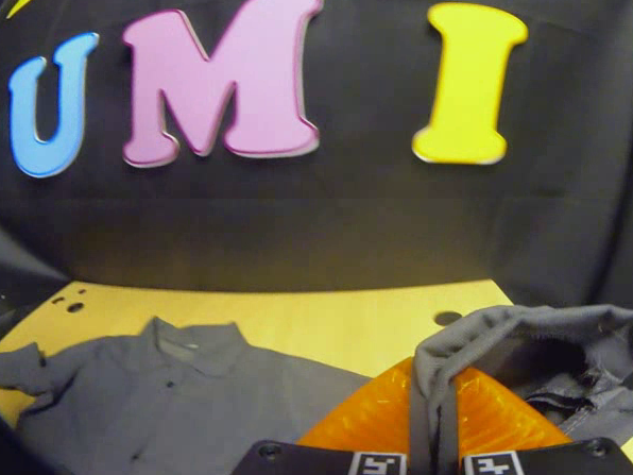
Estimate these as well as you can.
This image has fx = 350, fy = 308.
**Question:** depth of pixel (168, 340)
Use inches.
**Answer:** Approximately 22.3 in.

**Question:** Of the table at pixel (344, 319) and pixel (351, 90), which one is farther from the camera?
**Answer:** The table at pixel (344, 319).

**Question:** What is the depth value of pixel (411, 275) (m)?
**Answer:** Approximately 0.687 m.

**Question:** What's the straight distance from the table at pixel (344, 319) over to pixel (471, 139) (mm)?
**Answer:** Approximately 432 mm.

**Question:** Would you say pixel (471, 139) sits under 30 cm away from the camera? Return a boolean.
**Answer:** False

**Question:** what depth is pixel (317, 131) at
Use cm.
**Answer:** Approximately 52.1 cm.

